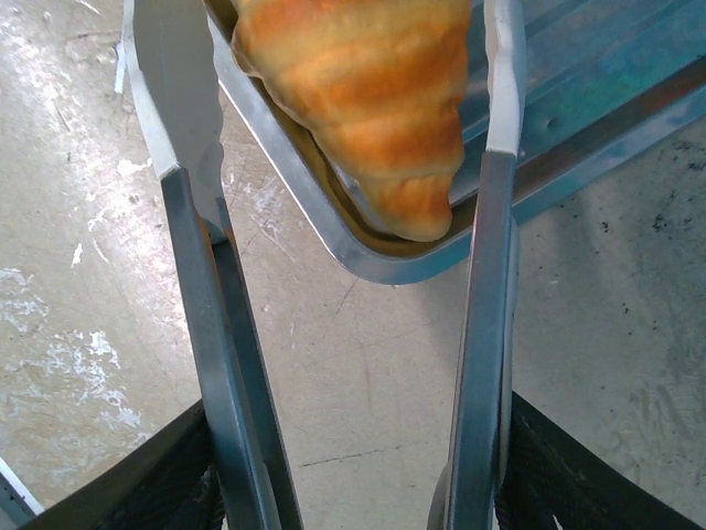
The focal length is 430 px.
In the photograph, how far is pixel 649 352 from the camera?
21.6 centimetres

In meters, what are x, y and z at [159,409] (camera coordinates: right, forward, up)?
(-0.093, 0.205, -0.070)

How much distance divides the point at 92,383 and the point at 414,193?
0.171 meters

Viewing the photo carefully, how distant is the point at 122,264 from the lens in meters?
0.186

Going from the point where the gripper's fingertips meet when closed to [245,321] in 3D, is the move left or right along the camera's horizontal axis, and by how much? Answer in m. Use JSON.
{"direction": "left", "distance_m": 0.025}

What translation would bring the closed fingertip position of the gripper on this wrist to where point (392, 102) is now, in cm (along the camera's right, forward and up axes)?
(1.1, 4.1, 8.3)

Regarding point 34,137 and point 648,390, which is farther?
point 648,390

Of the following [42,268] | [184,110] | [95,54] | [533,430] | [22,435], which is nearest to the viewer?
[533,430]

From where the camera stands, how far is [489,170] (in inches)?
3.51

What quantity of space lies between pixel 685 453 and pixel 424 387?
155mm

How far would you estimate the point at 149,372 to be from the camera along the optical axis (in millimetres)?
200

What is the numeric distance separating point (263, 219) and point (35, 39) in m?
0.107

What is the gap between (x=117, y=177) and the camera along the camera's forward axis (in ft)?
0.580

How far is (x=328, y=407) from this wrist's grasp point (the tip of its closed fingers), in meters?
0.123

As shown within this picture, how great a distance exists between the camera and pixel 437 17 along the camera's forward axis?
13.1cm

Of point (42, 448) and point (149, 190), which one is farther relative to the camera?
point (42, 448)

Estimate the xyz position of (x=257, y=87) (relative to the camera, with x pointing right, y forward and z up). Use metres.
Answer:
(-0.036, 0.164, 0.067)

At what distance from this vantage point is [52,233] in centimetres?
18.1

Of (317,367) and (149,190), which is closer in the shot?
(149,190)

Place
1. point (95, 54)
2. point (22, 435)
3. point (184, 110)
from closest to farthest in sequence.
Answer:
point (184, 110), point (95, 54), point (22, 435)

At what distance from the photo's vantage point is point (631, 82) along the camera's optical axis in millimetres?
179

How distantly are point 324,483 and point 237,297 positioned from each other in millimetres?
167

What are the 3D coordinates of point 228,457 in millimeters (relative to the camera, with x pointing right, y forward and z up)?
(-22, 77, -35)

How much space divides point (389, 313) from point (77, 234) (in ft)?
0.458

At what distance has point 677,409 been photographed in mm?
226

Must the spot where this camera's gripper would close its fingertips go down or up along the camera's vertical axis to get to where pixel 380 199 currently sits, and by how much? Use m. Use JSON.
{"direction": "up", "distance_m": 0.056}

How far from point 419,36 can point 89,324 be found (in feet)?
0.588
